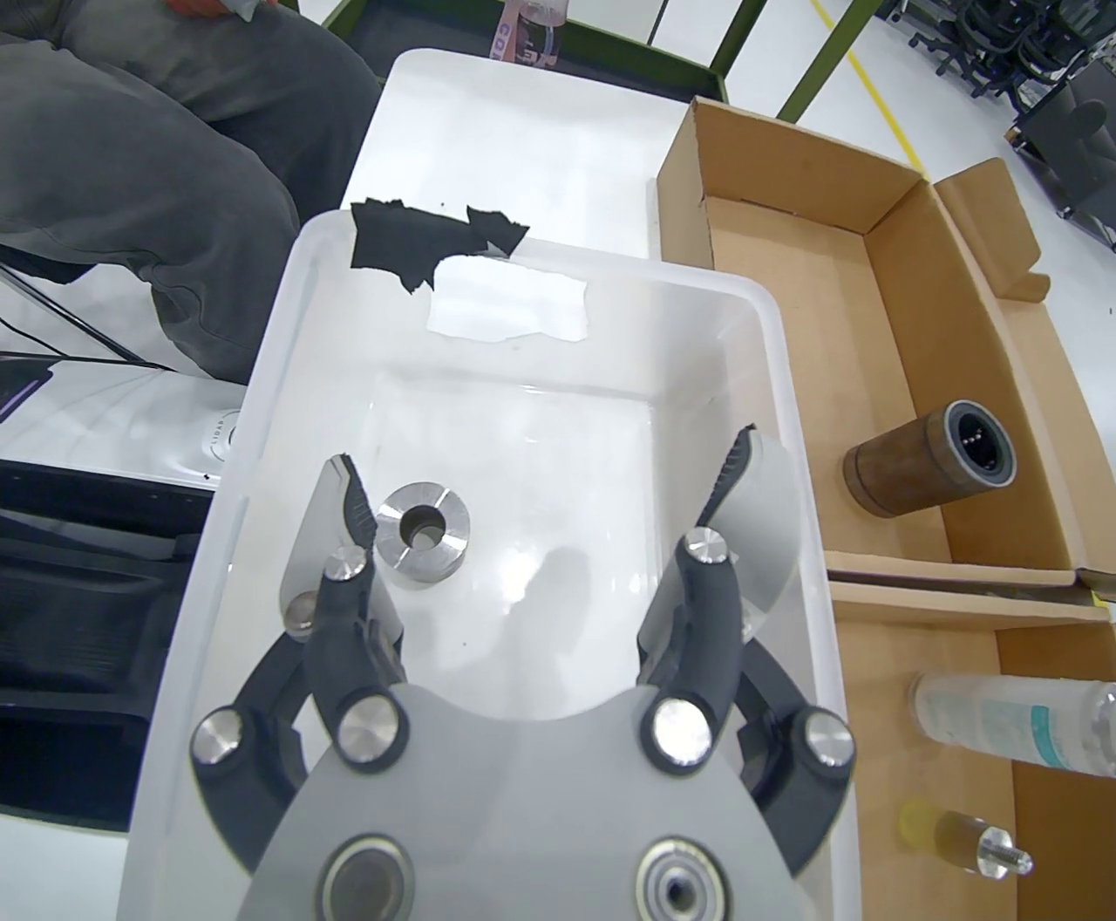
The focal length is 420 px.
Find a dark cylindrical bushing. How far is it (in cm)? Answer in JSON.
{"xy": [955, 452], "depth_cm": 20.2}
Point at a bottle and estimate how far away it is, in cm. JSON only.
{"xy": [978, 705], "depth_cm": 18.6}
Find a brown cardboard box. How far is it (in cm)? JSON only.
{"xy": [896, 327], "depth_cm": 32.5}
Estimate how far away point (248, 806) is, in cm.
6.0
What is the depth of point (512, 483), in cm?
23.4
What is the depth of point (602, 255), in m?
0.173
